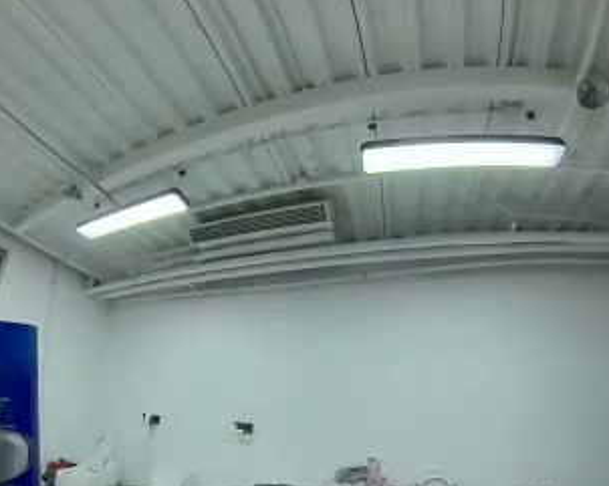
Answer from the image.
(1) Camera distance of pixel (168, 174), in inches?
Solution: 90.7 in or so.
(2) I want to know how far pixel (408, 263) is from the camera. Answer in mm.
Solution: Looks like 2769 mm.
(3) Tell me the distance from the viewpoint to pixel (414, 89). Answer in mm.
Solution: Approximately 1546 mm.
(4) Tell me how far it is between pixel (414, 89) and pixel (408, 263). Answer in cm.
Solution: About 159.7 cm, straight-line.
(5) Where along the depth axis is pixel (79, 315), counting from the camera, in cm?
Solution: Maybe 309.3 cm.
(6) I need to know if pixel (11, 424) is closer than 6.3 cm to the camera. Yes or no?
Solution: No.
